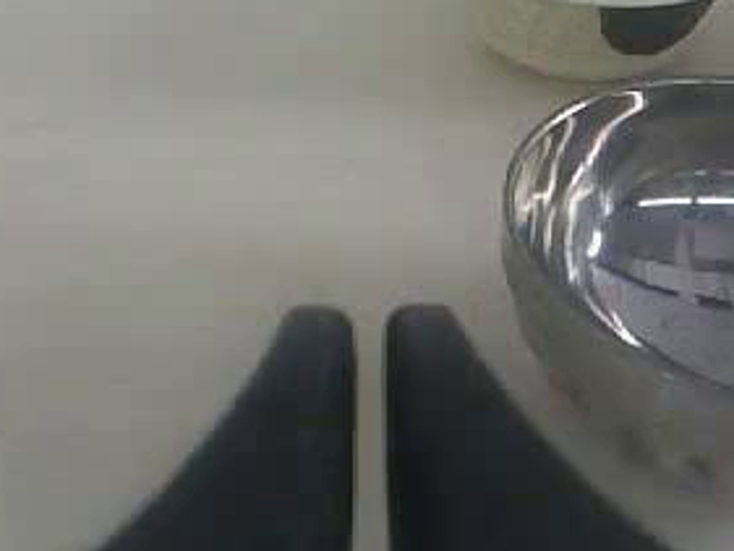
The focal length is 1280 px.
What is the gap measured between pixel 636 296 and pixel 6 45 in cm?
28.5

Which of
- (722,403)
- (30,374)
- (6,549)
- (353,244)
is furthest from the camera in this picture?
(353,244)

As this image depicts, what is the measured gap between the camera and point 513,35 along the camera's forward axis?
480 mm

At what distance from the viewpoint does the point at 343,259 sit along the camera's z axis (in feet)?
1.35

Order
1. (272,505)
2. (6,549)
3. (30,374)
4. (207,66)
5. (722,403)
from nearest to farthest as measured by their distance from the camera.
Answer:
(272,505)
(722,403)
(6,549)
(30,374)
(207,66)

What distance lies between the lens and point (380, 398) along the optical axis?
0.305ft

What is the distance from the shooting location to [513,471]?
8.3cm

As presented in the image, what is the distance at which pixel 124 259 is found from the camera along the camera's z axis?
0.41 metres

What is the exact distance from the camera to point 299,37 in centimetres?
52.0

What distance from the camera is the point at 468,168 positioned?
17.87 inches

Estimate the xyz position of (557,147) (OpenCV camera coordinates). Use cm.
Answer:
(5.4, -3.6, 36.1)

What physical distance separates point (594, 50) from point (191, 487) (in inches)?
16.11

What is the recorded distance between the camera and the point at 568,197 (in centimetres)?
35.6

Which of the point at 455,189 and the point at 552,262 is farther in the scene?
the point at 455,189

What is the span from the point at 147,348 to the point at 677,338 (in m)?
0.15

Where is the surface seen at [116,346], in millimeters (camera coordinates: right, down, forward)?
(-72, 20, 378)

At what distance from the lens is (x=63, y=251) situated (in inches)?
16.13

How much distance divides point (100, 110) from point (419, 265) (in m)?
0.14

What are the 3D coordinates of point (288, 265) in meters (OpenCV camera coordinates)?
(-0.025, -0.003, 0.409)

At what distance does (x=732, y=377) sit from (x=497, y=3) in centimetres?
19.7

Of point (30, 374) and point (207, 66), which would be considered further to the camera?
point (207, 66)

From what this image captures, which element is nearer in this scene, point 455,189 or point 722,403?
point 722,403
